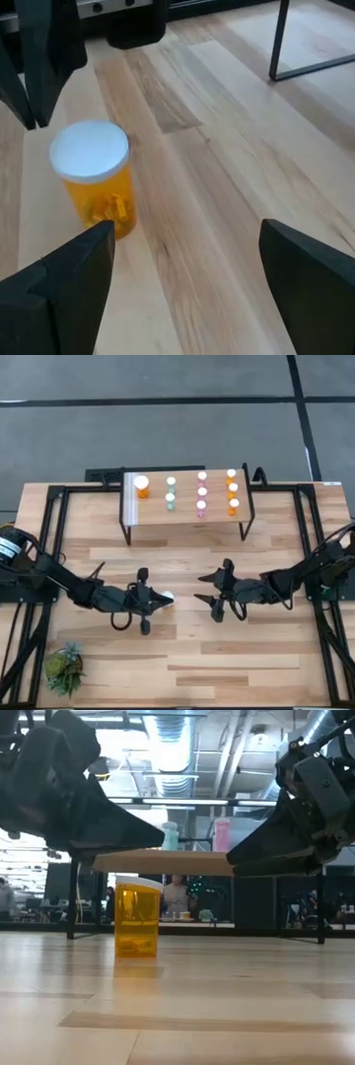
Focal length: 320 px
Does the orange bottle near (94, 187) lie on the left-hand or right-hand side of the gripper? left
What forward advance puts the fingertips level with the orange bottle near (94, 187)? (Unit: m) A rough figure will do. 0.07 m
